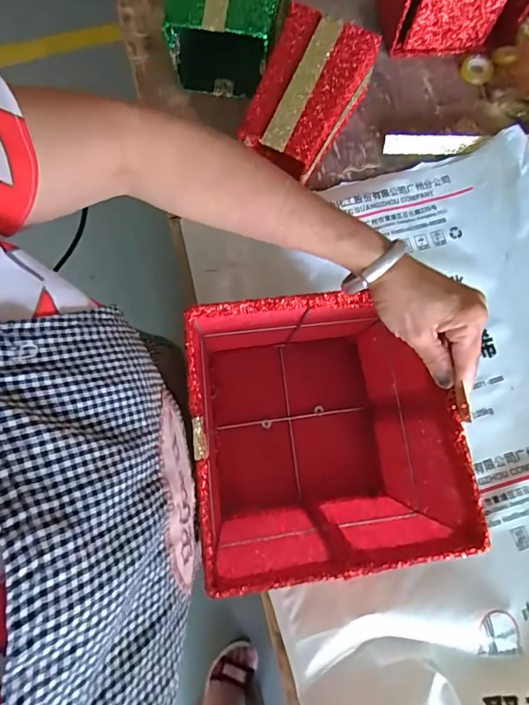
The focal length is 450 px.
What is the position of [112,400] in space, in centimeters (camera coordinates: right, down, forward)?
(-7.4, 2.1, 22.9)

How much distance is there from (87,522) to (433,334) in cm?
25.3

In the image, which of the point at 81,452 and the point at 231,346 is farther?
the point at 231,346

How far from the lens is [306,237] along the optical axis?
1.037 ft

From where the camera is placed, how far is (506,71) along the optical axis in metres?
0.661

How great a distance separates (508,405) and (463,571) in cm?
21.1

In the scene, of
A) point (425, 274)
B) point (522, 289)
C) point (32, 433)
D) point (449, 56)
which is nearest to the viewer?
point (32, 433)

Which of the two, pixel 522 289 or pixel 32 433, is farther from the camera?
pixel 522 289

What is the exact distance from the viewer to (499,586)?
55.6 cm

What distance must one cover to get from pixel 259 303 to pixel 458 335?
0.152m

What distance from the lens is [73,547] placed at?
0.186 meters

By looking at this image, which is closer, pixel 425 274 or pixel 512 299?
pixel 425 274

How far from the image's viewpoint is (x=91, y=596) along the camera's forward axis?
0.189m

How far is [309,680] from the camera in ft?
1.775

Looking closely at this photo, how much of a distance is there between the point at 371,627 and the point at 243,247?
47.7cm

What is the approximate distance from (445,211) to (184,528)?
1.880ft

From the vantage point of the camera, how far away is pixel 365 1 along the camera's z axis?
2.292ft

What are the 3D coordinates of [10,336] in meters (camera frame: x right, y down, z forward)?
(-0.107, -0.008, 0.195)

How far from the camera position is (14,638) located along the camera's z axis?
0.535 ft

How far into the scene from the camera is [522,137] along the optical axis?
23.30 inches

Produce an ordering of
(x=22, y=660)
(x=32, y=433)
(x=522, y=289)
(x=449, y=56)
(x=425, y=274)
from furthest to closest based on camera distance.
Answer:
1. (x=449, y=56)
2. (x=522, y=289)
3. (x=425, y=274)
4. (x=32, y=433)
5. (x=22, y=660)

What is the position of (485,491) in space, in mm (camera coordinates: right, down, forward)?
(280, 169, 587)

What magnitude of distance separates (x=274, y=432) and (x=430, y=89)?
599mm
